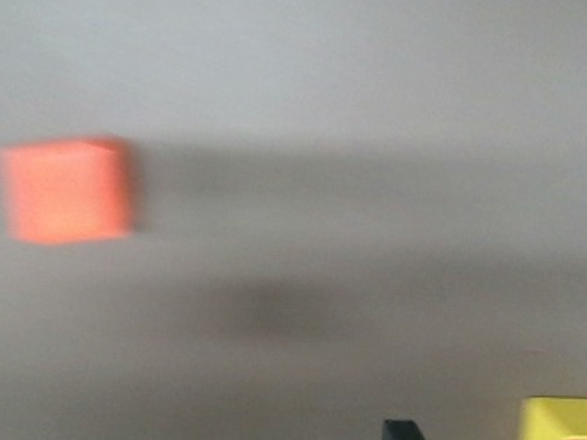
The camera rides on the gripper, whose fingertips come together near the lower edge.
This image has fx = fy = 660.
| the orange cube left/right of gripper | left |
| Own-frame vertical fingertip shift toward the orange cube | up |
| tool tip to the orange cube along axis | 186mm |
